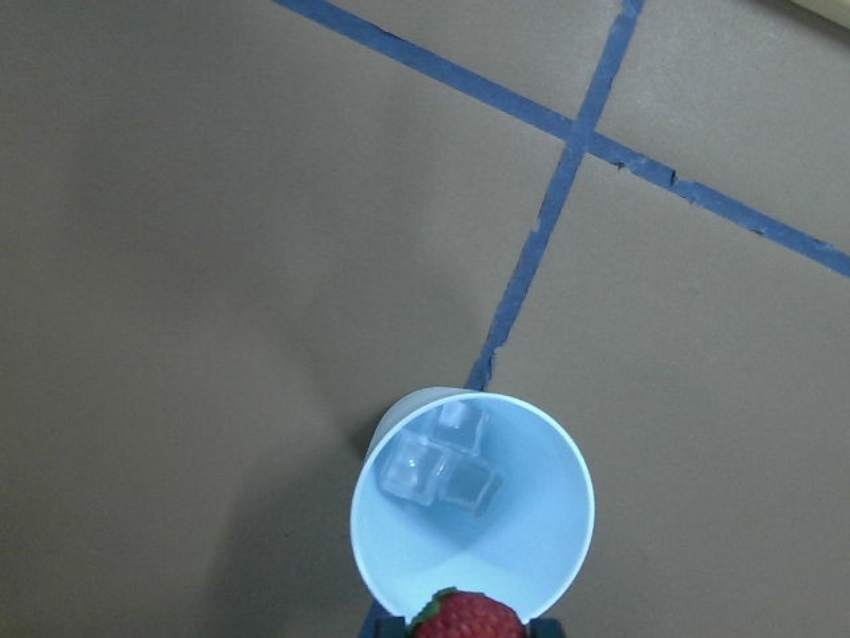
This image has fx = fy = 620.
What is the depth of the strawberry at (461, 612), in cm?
16.0
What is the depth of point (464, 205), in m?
0.270
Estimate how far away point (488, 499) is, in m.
0.263
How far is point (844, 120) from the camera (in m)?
0.293
